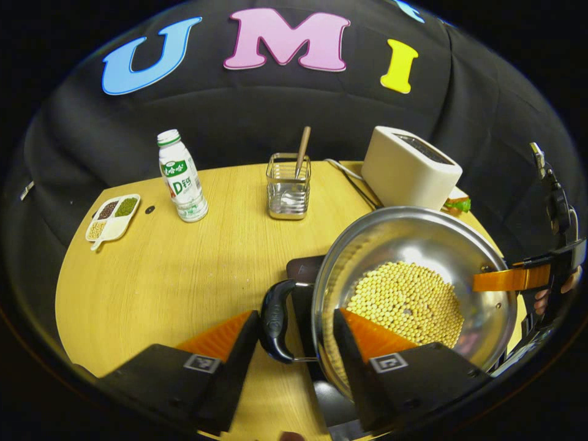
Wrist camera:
Say the depth of point x=189, y=264. In cm, please. Return JSON.
=> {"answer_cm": 28.8}
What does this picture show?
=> A robot gripper with orange fingertips reaches toward a metal pot of round yellow beans on a wooden table, with a bottle, a wire basket and a white toaster-like appliance behind it.
Tell me the distance from the viewpoint to the stainless steel pot at x=414, y=288. In cm, please. Return JSON.
=> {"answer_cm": 21.7}
Point x=395, y=117 and the wooden table at x=161, y=282: which is further from the camera? Return JSON.
=> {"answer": "point x=395, y=117"}
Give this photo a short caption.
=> Gripper at a pot of yellow beans
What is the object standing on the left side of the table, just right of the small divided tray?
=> A white bottle with a green label
